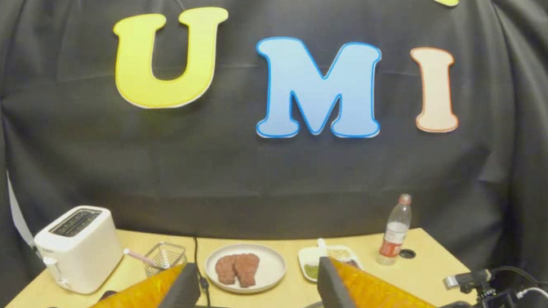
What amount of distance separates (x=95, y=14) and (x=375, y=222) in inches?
50.63

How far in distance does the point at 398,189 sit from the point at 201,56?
80.4cm

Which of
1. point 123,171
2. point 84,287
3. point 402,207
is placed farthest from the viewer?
point 123,171

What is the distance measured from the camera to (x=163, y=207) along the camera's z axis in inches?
30.80

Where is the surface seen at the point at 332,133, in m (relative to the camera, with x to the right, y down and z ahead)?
(0.178, -0.069, 0.770)

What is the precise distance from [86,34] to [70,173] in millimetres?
553

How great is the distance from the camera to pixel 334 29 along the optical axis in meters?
0.704

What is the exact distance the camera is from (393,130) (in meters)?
0.788

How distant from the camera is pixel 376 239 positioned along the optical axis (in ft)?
2.650

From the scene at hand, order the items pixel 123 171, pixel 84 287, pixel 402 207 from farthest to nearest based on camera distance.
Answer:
pixel 123 171, pixel 402 207, pixel 84 287

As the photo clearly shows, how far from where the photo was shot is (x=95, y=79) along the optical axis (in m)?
0.651

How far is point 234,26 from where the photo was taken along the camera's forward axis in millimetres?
678

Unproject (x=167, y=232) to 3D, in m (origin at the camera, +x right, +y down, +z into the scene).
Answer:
(-0.365, 0.311, 0.810)

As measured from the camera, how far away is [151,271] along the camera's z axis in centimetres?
53.4

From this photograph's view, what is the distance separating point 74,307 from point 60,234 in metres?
0.217

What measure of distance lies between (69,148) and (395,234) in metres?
1.073

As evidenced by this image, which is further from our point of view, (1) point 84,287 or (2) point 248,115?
(2) point 248,115

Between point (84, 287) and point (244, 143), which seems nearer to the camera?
point (84, 287)

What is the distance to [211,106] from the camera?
720mm

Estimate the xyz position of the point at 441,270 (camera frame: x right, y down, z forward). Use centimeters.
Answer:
(51.0, 38.9, 58.8)

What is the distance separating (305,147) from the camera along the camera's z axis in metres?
0.775

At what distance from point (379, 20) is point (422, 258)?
34.36 inches
